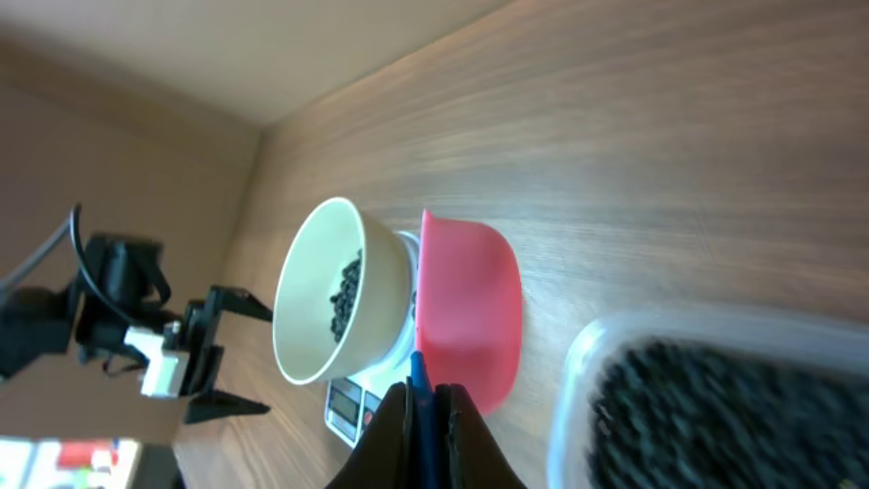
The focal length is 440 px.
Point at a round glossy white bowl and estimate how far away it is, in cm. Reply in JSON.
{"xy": [340, 231], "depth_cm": 44.9}
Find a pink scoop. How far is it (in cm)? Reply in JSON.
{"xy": [466, 310], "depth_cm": 12.8}
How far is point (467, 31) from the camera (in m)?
0.49
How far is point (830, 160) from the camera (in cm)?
21.5
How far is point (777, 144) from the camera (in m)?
0.23
